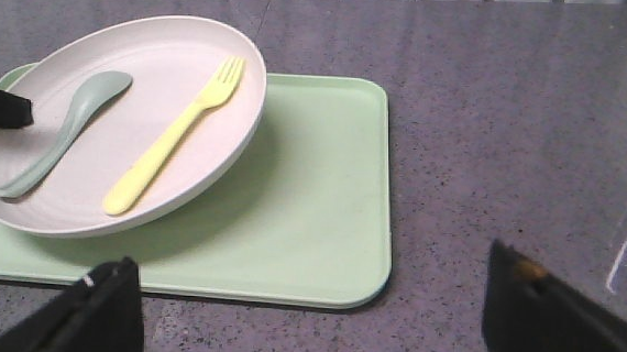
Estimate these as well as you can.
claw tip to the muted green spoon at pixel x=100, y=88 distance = 41.6 centimetres
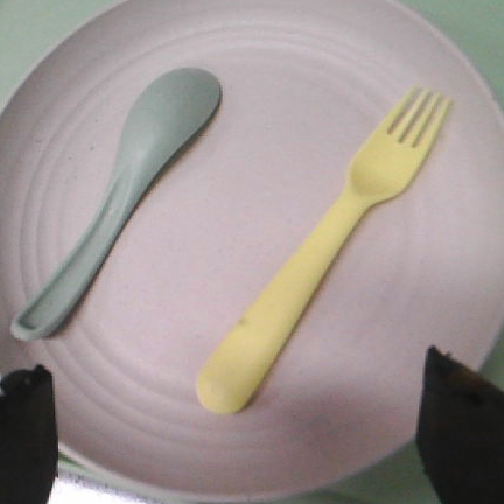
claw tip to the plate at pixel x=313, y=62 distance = 19.8 centimetres
